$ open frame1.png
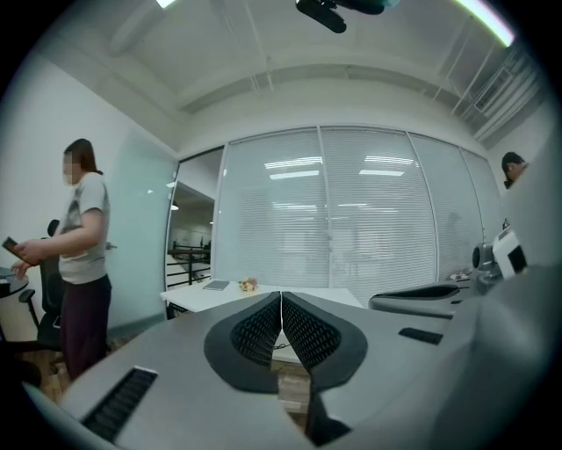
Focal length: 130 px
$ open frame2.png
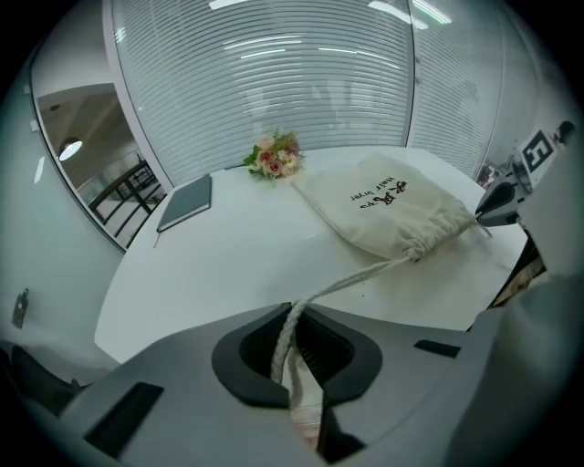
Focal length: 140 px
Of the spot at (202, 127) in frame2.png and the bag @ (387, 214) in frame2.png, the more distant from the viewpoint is the spot at (202, 127) in frame2.png.
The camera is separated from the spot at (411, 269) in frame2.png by 14cm.
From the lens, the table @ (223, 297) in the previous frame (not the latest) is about 76cm away.
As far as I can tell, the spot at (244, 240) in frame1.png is 124cm from the camera.
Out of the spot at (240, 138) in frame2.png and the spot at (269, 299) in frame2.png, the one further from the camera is the spot at (240, 138) in frame2.png.
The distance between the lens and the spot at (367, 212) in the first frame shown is 103cm.
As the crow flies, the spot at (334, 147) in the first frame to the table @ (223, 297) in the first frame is 165cm.
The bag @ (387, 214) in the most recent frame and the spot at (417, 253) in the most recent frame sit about 8cm from each other.
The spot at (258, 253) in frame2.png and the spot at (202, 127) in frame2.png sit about 52cm from each other.
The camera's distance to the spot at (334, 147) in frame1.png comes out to 120cm.
